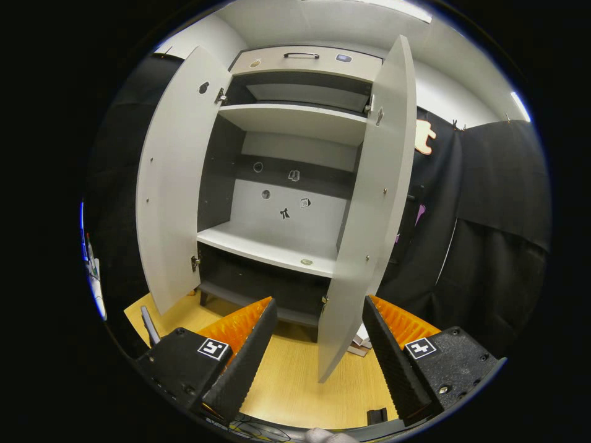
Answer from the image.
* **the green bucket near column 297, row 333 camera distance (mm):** can't see any green bucket
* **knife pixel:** not in view
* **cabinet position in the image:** column 265, row 249
